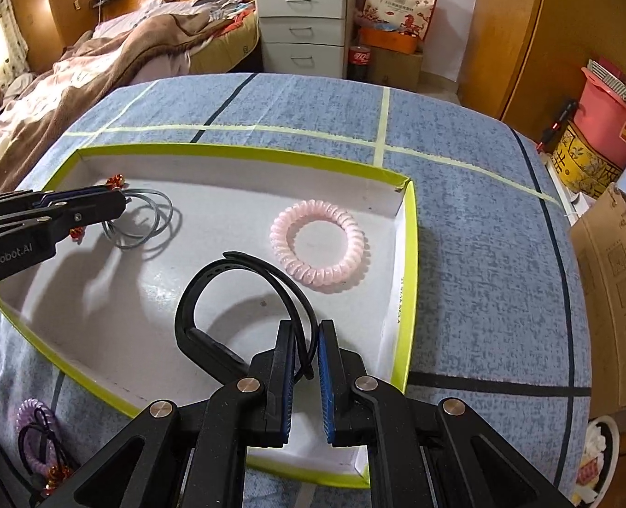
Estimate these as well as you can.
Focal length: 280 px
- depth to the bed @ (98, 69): 61.5 cm.
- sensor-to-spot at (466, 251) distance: 15.8 cm.
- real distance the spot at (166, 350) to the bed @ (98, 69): 108.8 cm.
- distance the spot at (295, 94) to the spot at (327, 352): 24.9 cm.
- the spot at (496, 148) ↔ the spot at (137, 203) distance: 31.4 cm.
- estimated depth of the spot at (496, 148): 21.9 cm.
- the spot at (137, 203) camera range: 17.5 cm.
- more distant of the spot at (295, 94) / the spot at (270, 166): The spot at (295, 94).
